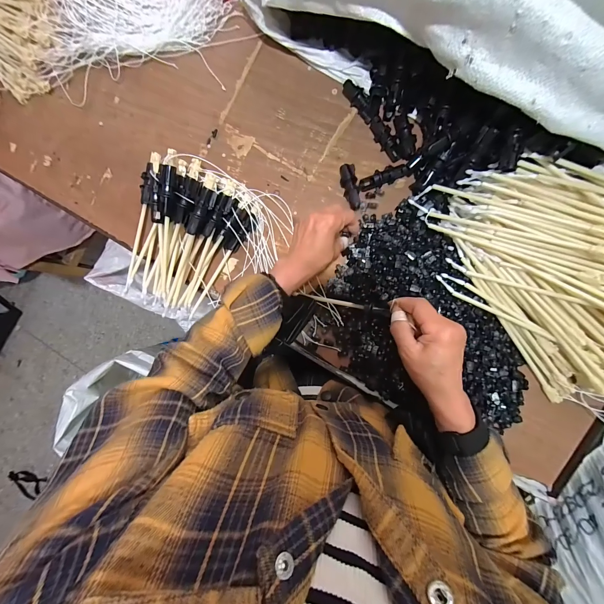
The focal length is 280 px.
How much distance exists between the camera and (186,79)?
465mm

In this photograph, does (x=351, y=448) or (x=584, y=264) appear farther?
(x=584, y=264)

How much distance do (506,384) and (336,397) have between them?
0.23m

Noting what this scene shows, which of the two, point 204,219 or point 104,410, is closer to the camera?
point 104,410

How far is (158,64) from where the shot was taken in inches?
18.41

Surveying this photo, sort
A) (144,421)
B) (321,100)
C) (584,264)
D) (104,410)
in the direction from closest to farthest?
(144,421), (104,410), (584,264), (321,100)

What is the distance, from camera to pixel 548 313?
36.2 cm

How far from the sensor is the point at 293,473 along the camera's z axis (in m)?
0.20

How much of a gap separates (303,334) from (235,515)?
10.92 inches

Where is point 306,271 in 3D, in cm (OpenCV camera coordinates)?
(0.5, -3.9, 36.7)

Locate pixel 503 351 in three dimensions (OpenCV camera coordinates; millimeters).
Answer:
(276, 67, 389)

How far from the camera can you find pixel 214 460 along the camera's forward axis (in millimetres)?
199

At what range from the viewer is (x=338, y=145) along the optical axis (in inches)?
17.41

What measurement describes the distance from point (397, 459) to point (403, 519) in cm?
7.7

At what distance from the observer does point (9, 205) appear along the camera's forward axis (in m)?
0.62

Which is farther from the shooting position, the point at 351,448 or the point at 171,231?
the point at 171,231

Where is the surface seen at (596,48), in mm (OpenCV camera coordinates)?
(255, -219, 245)

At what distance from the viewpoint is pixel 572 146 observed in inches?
12.12

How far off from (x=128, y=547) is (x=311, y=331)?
315 mm

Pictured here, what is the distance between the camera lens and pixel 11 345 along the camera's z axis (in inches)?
48.81

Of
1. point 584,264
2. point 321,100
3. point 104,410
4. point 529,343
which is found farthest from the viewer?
point 321,100

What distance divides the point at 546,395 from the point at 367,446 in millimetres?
300

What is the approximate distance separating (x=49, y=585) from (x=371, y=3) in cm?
53.5
